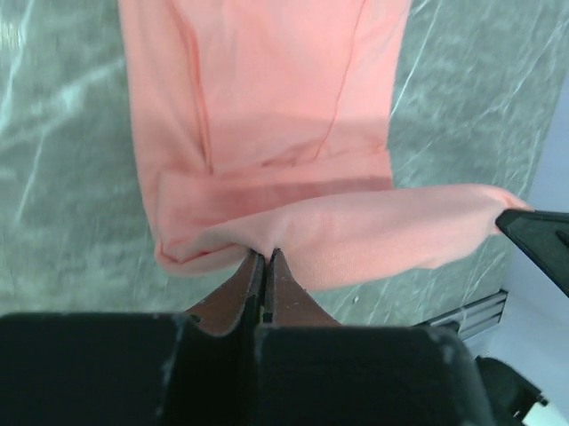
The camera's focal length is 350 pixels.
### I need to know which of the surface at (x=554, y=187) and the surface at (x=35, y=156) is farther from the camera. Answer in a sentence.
The surface at (x=554, y=187) sits farther back.

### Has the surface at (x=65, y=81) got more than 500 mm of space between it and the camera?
no

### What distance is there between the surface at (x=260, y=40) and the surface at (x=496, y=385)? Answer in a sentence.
My estimate is 467 mm.

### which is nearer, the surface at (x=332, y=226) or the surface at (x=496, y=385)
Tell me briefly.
Should be the surface at (x=332, y=226).

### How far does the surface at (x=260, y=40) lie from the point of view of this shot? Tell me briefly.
Maybe 248 mm.

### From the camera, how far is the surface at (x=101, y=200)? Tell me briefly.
Depth: 225 mm.

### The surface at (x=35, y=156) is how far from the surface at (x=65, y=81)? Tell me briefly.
Roughly 47 mm.

